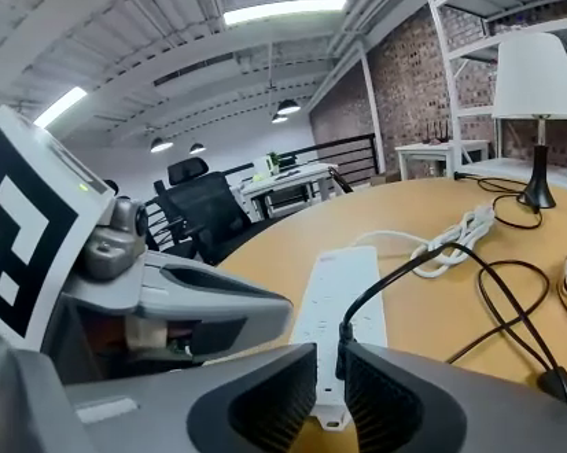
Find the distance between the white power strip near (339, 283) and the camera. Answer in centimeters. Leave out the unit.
22.8
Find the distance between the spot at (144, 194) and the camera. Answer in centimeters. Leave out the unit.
510.6
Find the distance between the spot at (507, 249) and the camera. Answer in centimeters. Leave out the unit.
18.8
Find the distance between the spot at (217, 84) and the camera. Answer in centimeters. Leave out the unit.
387.9
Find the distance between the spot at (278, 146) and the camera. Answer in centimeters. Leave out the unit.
541.4
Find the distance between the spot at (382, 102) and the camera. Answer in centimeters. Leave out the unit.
274.9
